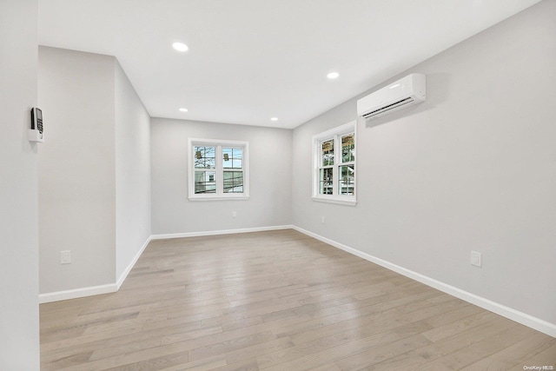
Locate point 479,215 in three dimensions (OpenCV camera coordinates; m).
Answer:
(1.86, 0.28, 2.10)

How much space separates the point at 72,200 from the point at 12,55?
1711 mm

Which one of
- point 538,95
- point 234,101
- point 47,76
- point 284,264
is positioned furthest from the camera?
point 234,101

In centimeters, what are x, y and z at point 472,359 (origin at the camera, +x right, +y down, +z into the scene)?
(125, 112, 146)

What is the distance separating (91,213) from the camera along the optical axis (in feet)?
7.52

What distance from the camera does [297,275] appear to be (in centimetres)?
279

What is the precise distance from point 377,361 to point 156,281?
7.65ft

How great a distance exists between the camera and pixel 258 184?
5383 mm

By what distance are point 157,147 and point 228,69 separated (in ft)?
9.01

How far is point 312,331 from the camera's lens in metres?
1.72

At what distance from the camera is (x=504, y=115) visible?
76.0 inches

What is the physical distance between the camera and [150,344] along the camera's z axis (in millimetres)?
1588

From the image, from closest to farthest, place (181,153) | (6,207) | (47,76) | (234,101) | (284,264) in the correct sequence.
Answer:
(6,207), (47,76), (284,264), (234,101), (181,153)

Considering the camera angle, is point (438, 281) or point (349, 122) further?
point (349, 122)

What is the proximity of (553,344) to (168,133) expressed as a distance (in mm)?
5664

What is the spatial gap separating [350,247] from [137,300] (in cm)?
296

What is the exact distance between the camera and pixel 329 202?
4.26 m

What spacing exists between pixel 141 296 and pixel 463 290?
125 inches

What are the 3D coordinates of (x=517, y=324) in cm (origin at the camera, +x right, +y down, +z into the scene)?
(192, 111, 182)

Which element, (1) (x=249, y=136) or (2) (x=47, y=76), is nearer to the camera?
(2) (x=47, y=76)

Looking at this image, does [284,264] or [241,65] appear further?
[284,264]

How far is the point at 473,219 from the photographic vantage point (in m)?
2.14

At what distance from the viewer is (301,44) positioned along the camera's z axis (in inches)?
88.5
